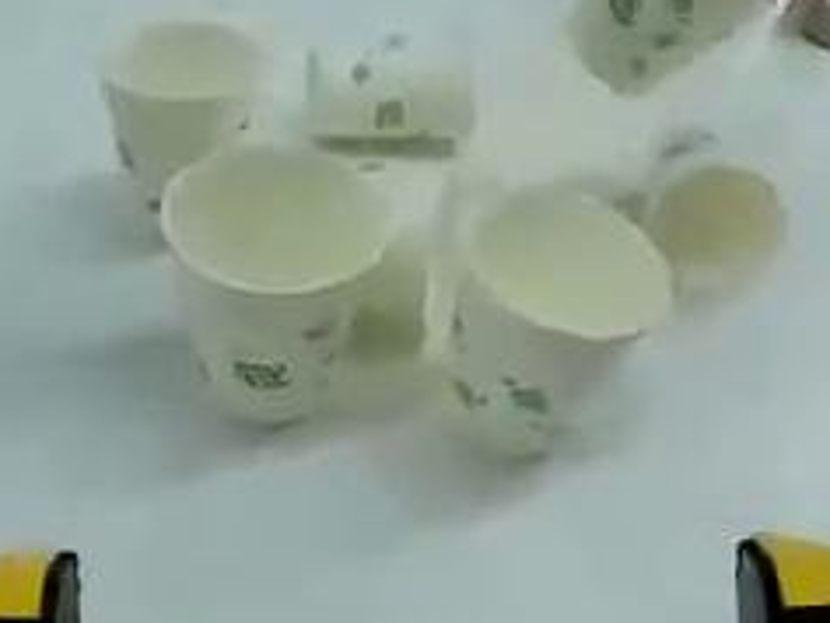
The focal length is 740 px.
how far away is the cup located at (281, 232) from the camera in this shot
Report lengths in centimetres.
Approx. 24.1 centimetres
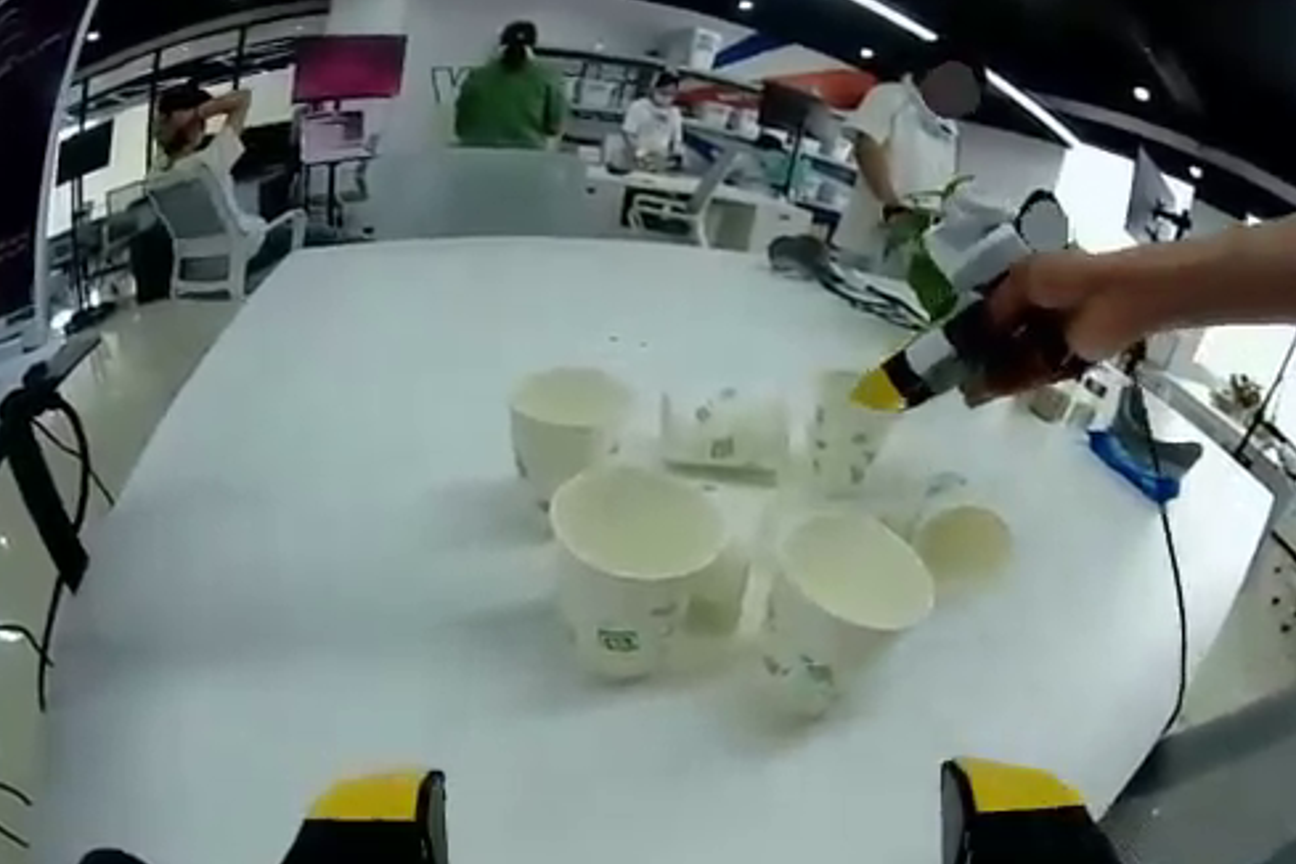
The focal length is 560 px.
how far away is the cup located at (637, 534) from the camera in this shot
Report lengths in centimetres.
Approx. 23.8 centimetres
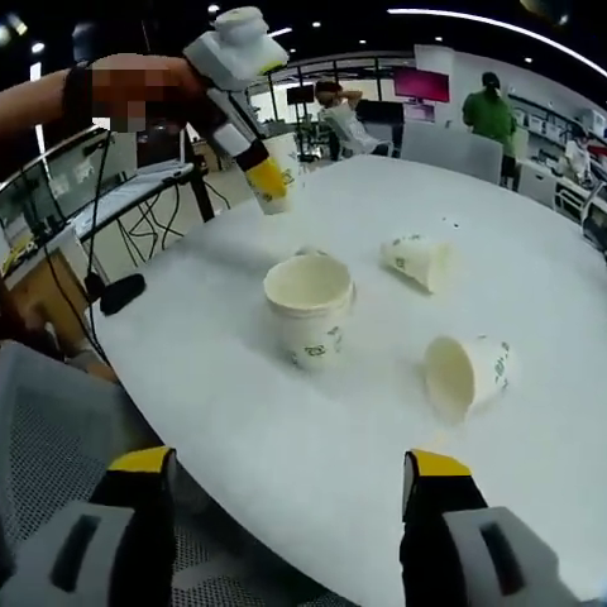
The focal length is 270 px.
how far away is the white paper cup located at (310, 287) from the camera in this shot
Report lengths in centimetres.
Approx. 22.1 centimetres
